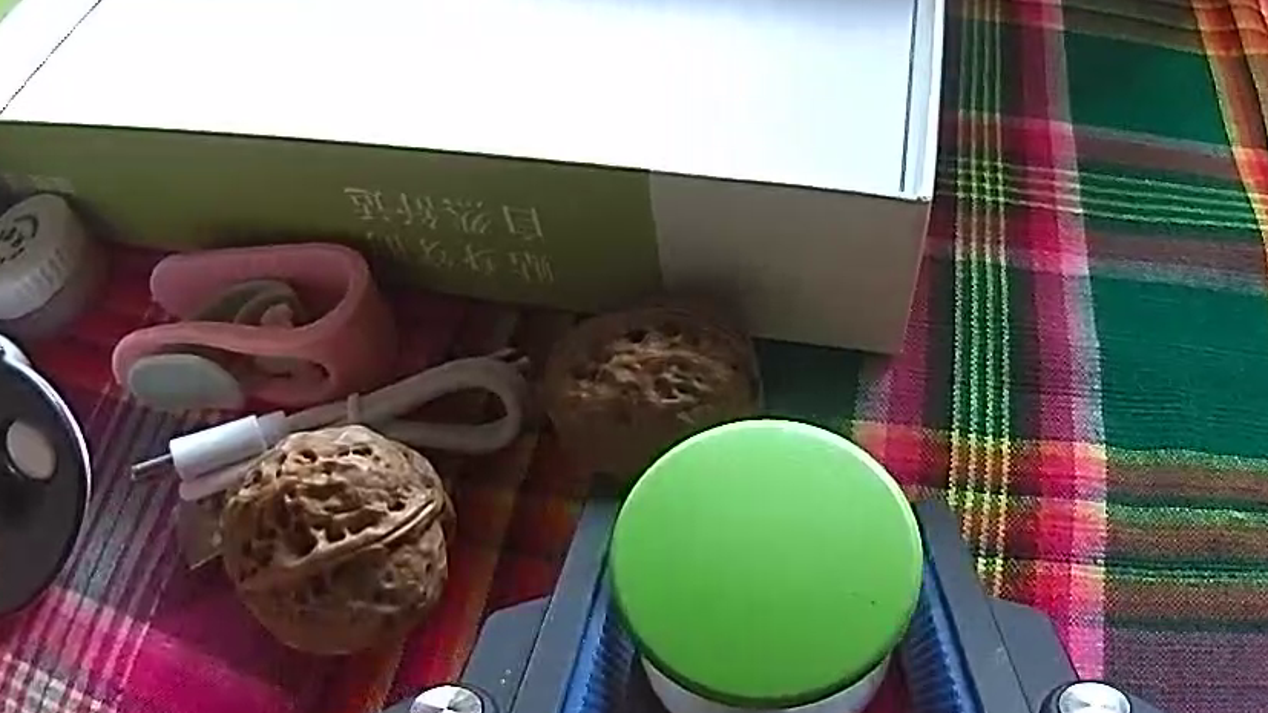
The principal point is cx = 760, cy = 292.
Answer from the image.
x, y, z in centimetres of the green knob relative to the camera (x right, y down, z forward)?
(0.1, 2.7, 9.6)
